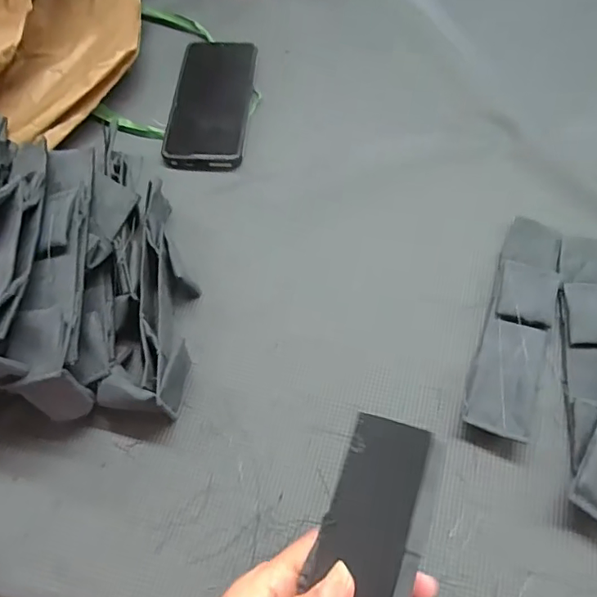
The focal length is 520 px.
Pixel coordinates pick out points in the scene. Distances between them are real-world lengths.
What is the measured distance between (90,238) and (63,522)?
0.20 metres

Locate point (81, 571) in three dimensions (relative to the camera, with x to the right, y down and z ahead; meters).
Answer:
(-0.147, 0.184, 0.349)

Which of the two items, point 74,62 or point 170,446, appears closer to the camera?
point 170,446

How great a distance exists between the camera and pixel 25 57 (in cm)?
56.4

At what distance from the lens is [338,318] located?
0.54 m

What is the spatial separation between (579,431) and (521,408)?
4.3 centimetres

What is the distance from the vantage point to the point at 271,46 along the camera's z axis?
572 millimetres

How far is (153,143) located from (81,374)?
0.25 metres

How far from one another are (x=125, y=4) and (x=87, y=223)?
31.1 cm

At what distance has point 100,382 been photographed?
363mm

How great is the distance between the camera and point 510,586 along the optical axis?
0.34 metres

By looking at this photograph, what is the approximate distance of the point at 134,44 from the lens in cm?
53.1

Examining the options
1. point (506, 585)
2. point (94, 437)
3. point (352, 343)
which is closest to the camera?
point (506, 585)

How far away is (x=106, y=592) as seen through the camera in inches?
13.45

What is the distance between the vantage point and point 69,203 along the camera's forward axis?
387 millimetres

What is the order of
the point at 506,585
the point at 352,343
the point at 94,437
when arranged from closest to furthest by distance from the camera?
the point at 506,585
the point at 94,437
the point at 352,343

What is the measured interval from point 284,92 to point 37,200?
279 millimetres

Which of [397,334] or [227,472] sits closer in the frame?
[227,472]

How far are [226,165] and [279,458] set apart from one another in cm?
27.7

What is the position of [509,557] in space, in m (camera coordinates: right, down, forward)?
(0.142, 0.174, 0.348)

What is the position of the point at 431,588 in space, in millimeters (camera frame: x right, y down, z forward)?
(63, 138, 246)

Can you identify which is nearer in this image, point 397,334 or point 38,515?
point 38,515

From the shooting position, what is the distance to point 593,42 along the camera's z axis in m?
0.59
